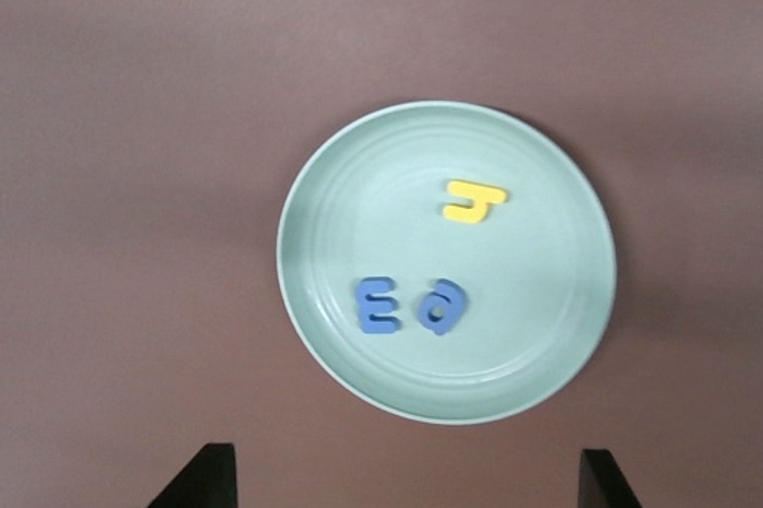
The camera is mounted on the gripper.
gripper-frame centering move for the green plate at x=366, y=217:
left 3.9 cm, up 6.9 cm
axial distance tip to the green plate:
20.4 cm
